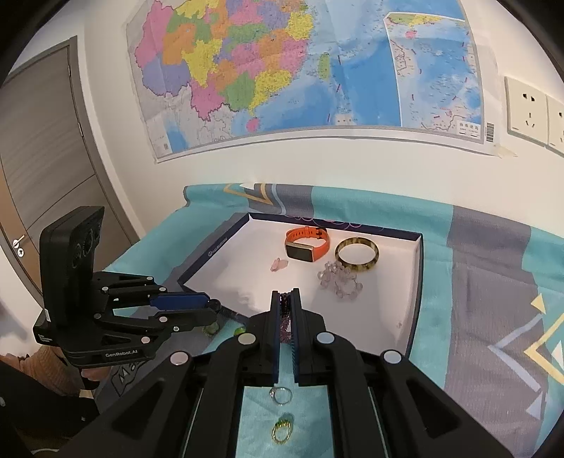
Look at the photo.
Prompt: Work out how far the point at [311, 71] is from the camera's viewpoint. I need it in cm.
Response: roughly 26.2 centimeters

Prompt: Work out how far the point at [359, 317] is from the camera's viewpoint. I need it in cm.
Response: roughly 21.5 centimeters

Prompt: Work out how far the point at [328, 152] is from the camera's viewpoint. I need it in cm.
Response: roughly 34.7 centimeters

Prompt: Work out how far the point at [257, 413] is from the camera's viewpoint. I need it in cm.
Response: roughly 15.5 centimeters

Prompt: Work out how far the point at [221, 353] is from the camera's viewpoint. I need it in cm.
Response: roughly 6.7 centimeters

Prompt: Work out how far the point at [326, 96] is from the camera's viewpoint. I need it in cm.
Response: roughly 28.1 centimeters

